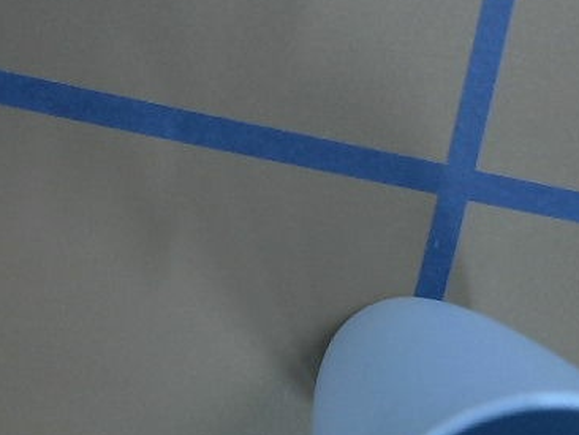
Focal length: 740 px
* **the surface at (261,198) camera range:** 228 millimetres
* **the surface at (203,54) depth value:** 218 millimetres
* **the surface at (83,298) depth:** 229 millimetres
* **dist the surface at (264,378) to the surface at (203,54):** 104 millimetres
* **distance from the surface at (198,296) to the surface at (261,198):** 37 millimetres
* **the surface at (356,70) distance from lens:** 223 millimetres
